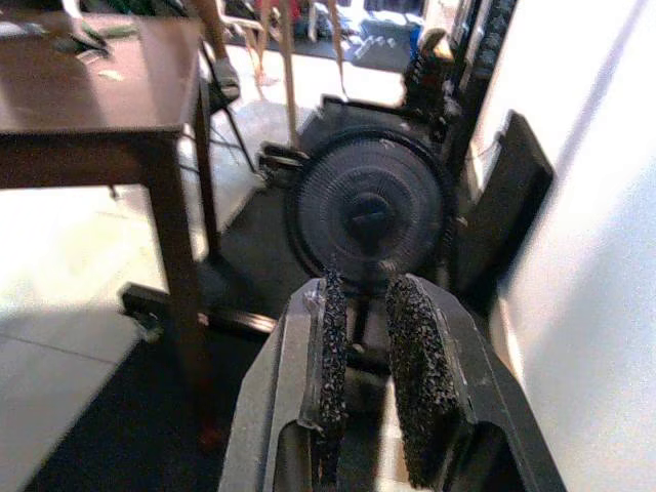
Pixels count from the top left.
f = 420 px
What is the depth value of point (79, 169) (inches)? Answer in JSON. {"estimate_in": 18.3}
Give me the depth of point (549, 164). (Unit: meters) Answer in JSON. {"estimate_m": 1.027}
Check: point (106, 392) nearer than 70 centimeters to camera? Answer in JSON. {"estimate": false}
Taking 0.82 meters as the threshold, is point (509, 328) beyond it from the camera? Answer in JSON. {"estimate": true}
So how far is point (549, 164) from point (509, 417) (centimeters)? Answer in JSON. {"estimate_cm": 111.3}
